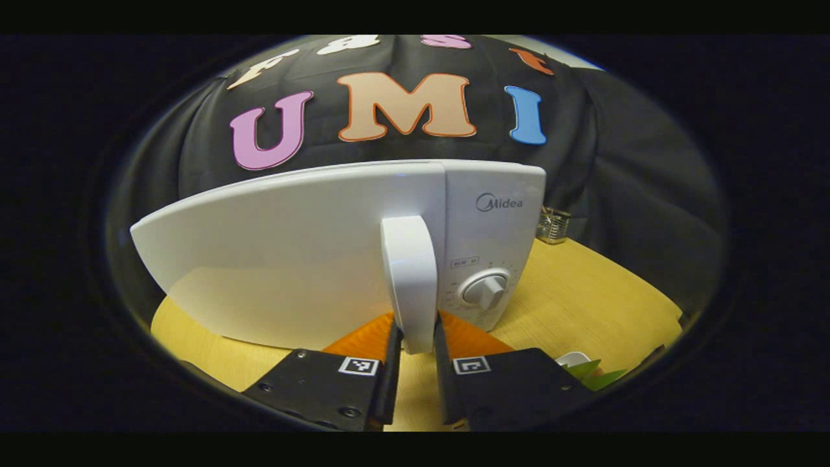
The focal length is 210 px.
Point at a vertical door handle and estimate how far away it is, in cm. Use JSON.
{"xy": [407, 279], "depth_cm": 9.2}
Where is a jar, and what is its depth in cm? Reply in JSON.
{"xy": [553, 224], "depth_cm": 44.7}
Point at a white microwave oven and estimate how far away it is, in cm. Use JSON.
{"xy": [311, 259], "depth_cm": 11.6}
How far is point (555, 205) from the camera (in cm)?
49.6
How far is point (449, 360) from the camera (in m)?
0.078
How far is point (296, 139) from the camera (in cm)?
42.8
